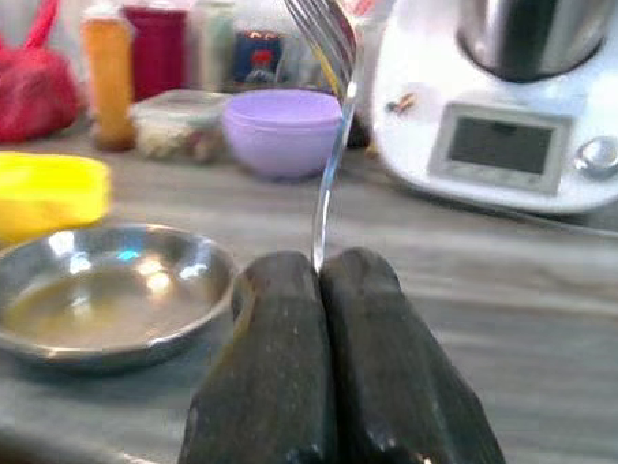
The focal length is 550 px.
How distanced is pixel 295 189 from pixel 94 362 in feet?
1.15

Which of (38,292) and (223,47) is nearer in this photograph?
(38,292)

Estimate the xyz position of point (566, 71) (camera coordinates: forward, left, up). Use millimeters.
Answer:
(574, -258, 161)

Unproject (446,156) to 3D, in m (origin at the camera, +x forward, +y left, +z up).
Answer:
(0.566, -0.137, 0.076)

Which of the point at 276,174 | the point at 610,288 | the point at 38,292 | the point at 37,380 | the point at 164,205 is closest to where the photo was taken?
the point at 37,380

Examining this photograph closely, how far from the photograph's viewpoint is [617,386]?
31.7 cm

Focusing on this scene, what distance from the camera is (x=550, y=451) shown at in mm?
264

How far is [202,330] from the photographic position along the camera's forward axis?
293 millimetres

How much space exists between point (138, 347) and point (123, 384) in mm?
27

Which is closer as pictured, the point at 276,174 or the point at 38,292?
the point at 38,292

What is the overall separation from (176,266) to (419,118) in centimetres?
32.8

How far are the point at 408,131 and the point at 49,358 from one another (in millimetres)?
429

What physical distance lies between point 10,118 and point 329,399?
721 millimetres

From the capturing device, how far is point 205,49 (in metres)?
0.83

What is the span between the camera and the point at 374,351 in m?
0.07

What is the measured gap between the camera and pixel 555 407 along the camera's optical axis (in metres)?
0.29

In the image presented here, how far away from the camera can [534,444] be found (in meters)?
0.27

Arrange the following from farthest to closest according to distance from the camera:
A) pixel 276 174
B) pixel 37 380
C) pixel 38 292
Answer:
pixel 276 174 → pixel 38 292 → pixel 37 380

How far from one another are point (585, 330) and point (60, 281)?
348 millimetres

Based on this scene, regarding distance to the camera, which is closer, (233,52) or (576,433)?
(576,433)

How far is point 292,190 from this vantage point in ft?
1.93

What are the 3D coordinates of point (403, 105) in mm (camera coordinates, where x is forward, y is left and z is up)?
(598, -99, 134)

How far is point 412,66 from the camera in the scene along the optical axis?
61.3 centimetres
